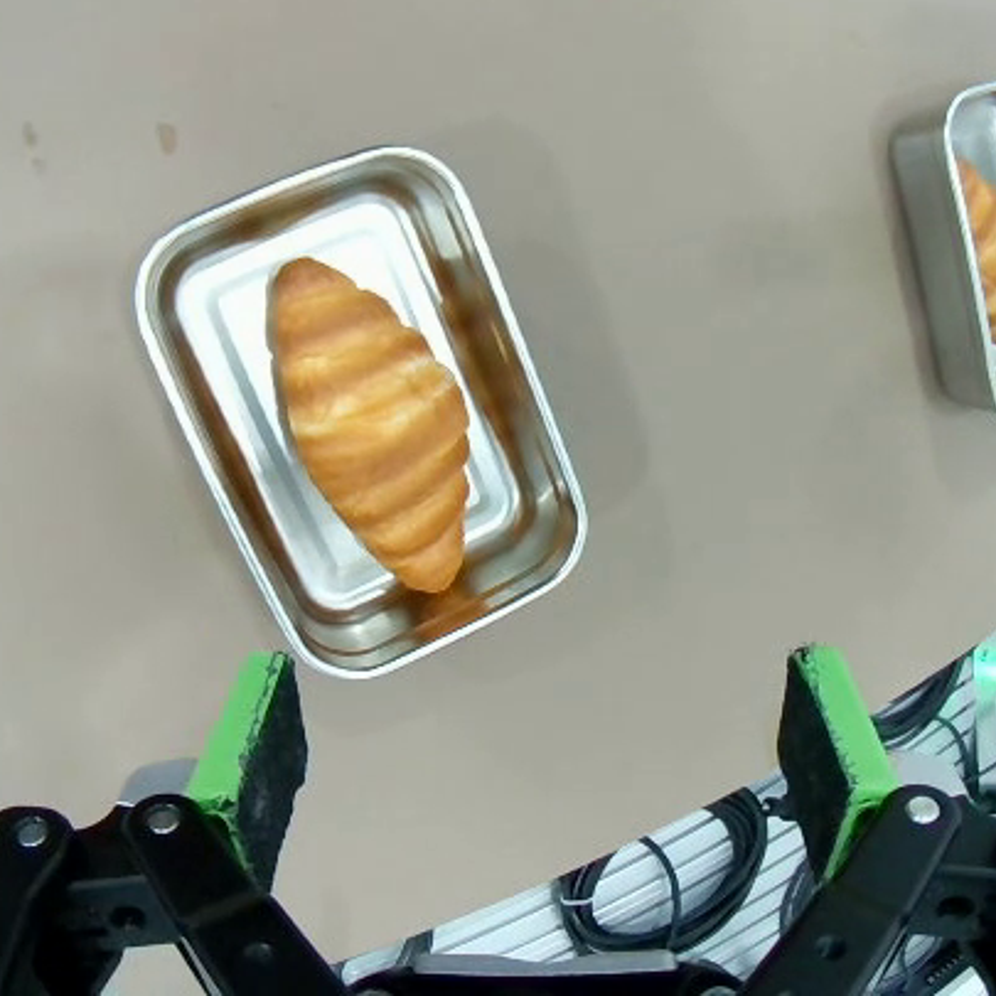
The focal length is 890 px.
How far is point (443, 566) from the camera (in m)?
0.36
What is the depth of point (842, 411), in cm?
45.7
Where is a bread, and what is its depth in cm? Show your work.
Pixel: (375, 411)
Opposite edges: (272, 288), (463, 532)
Size in the image = sqrt((463 - 272)^2 + (532 - 288)^2) = 310 px
Actual size ≈ 12.4 cm
Depth = focal length * actual size / size in the image = 890 * 12.4 / 310 = 35.6 cm
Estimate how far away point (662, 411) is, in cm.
42.0
